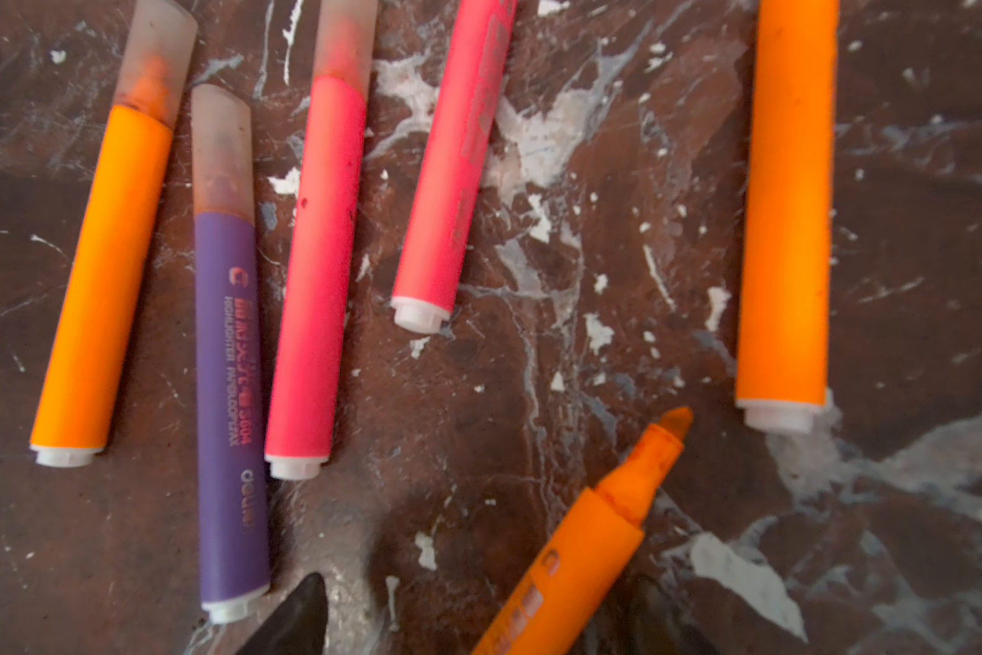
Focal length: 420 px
Which edge of the photo, left or right, is the short translucent peach cap at pixel (158, 48) nearer to? Answer: left
The arm nudges the uncapped orange pen at pixel (568, 585) directly toward the short translucent peach cap at pixel (158, 48). In which image direction does the uncapped orange pen at pixel (568, 585) move, right or left? Answer: left
If this image were projected onto a thin translucent screen, which side of the slim purple marker pen at pixel (229, 377) would the uncapped orange pen at pixel (568, 585) seem to be on, left or right, to someone standing beside the projector? Answer: right
Sorting by position in the frame with the lowest in the image listed first, which of the uncapped orange pen at pixel (568, 585) or the slim purple marker pen at pixel (229, 377) comes first? Answer: the uncapped orange pen
If objects were handed over in order from the top of the image to the bottom, which of the short translucent peach cap at pixel (158, 48) or the slim purple marker pen at pixel (229, 377) would be handed over last? Answer: the slim purple marker pen
To tap the slim purple marker pen at pixel (229, 377) on the edge farthest from the gripper, which edge should the gripper aim for, right or left as seen by the camera? Answer: left
